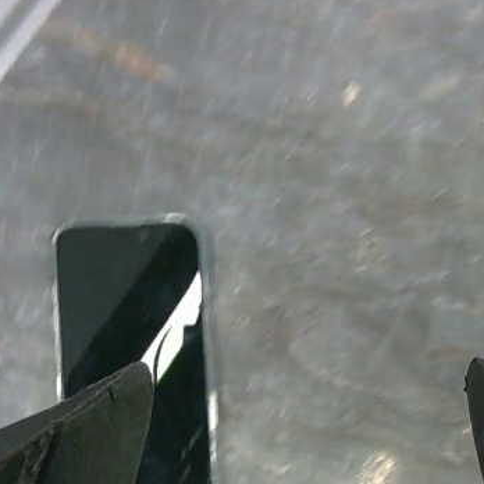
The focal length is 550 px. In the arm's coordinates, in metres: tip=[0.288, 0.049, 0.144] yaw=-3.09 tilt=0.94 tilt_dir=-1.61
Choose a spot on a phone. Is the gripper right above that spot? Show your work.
Phone: at (130, 302)
Where the gripper would land: (280, 357)
Error right in the picture ≈ -0.077 m
Error up in the picture ≈ 0.029 m
Picture right, in the arm's axes = (cos(yaw), sin(yaw)) = (cos(-3.09), sin(-3.09)) = (-0.999, -0.052)
Picture up, in the arm's axes = (-sin(yaw), cos(yaw)) = (0.052, -0.999)
Move = error right * picture right + error up * picture up = -0.077 * (-0.999, -0.052) + 0.029 * (0.052, -0.999) = (0.078, -0.025) m
Goal = tip + move = (0.288, 0.049) + (0.078, -0.025) = (0.366, 0.024) m
Distance to move = sqrt(0.078^2 + (-0.025)^2) = 0.082 m
Lined up (within 0.02 m)? 0.082 >= 0.02, so no
